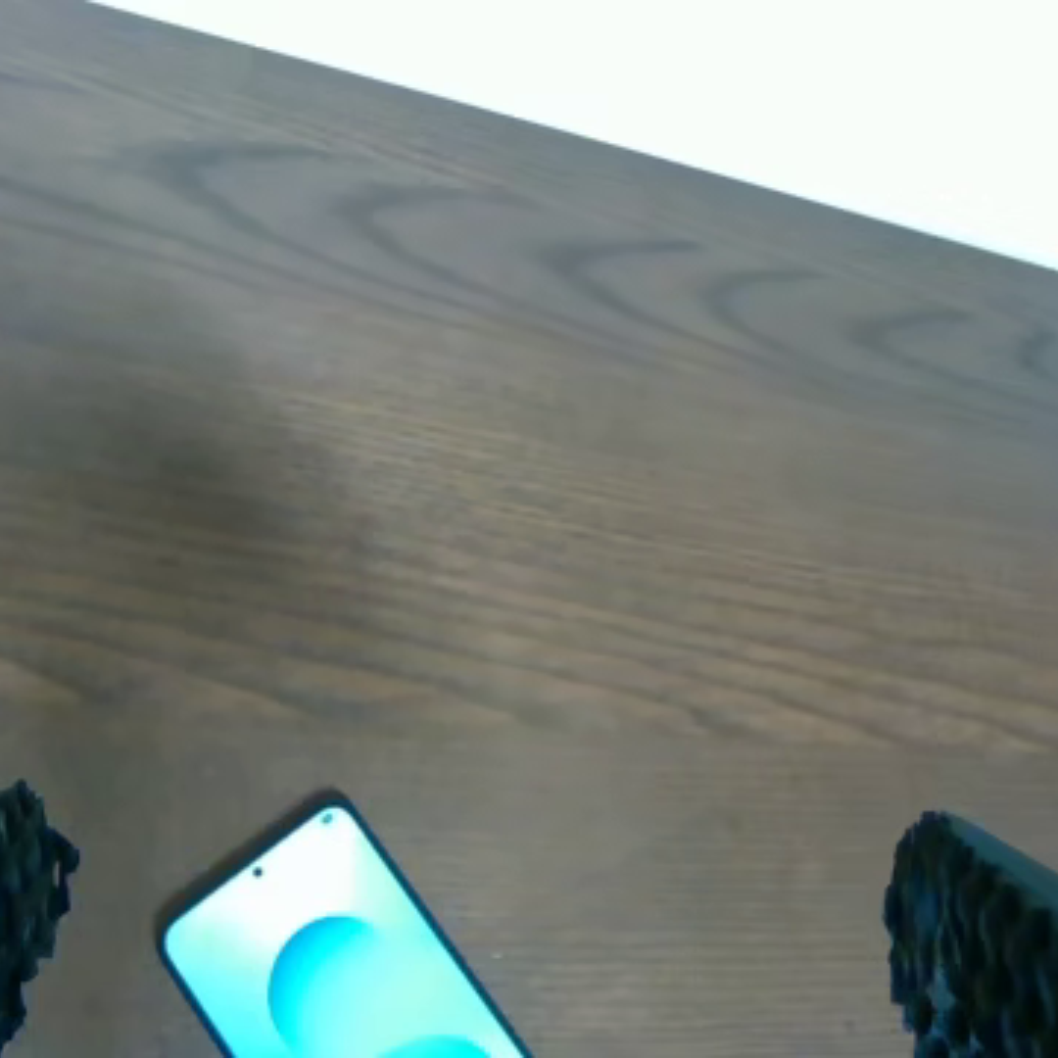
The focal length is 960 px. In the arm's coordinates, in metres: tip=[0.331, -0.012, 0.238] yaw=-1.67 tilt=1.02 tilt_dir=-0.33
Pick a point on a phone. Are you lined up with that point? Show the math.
Phone: at (321, 971)
Going straight down, the gripper lands at: (198, 1002)
Gap right in the image ~ 0.037 m
Gap up in the image ~ 0.011 m
Image right, in the arm's axes = (cos(yaw), sin(yaw)) = (cos(-1.67), sin(-1.67)) = (-0.099, -0.995)
Image up, in the arm's axes = (-sin(yaw), cos(yaw)) = (0.995, -0.099)
Move = gap right * image right + gap up * image up = 0.037 * (-0.099, -0.995) + 0.011 * (0.995, -0.099) = (0.007, -0.038) m
Target = tip + move = (0.331, -0.012) + (0.007, -0.038) = (0.338, -0.050) m
Length of the move = sqrt(0.007**2 + (-0.038)**2) = 0.039 m
Lined up (within 0.02 m)? 0.039 >= 0.02, so no
